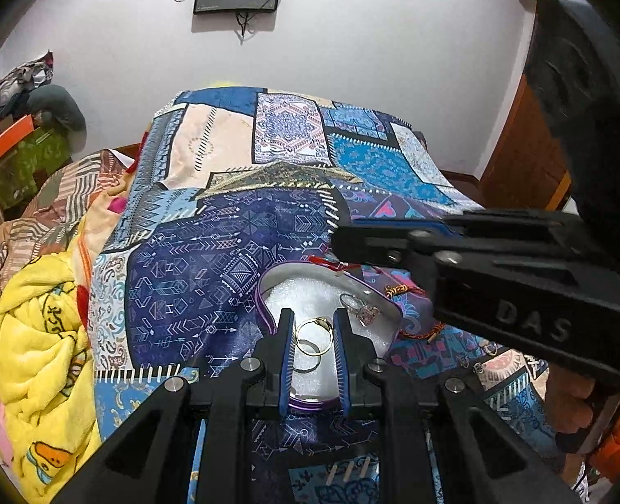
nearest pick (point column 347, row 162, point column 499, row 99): Point column 347, row 162.
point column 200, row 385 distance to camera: 6.9cm.
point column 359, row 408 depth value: 6.5cm.
